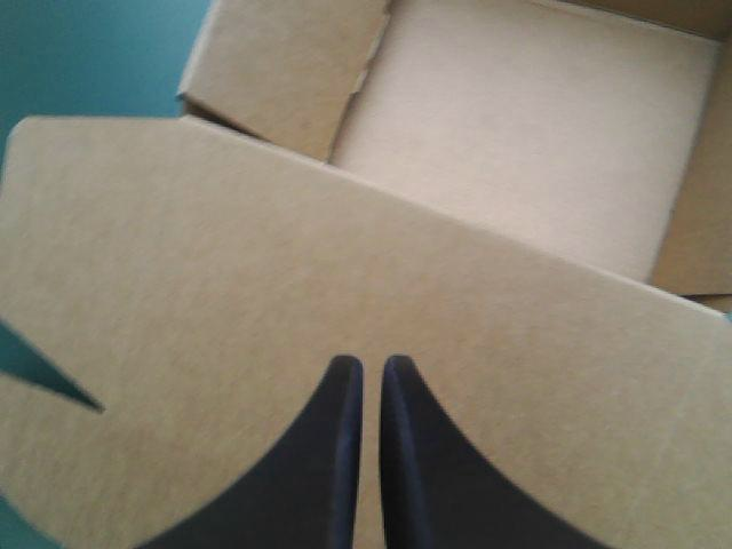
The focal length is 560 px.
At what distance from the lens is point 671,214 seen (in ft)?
1.170

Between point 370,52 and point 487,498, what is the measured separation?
0.370 metres

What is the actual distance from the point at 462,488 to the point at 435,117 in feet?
1.108

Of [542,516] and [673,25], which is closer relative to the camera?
[542,516]

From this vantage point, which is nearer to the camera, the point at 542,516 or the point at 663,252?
the point at 542,516

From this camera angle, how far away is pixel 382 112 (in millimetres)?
391

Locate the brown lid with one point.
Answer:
(207, 263)

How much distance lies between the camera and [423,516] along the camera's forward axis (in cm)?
6.6

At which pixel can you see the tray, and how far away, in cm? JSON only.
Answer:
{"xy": [526, 137], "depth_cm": 37.6}

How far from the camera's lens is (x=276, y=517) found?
6.4 centimetres

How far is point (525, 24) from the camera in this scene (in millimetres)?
391

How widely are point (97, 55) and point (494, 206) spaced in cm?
31.3

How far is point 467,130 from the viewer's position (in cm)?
38.2

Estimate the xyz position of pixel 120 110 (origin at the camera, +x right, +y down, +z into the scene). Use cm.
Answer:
(-17.7, -10.0, 41.4)

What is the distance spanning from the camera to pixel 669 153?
0.364 m

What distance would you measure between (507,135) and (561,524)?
339mm

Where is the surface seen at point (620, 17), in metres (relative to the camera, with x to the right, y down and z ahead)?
(0.173, -0.156, 0.386)

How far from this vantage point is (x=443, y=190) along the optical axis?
37.6 cm
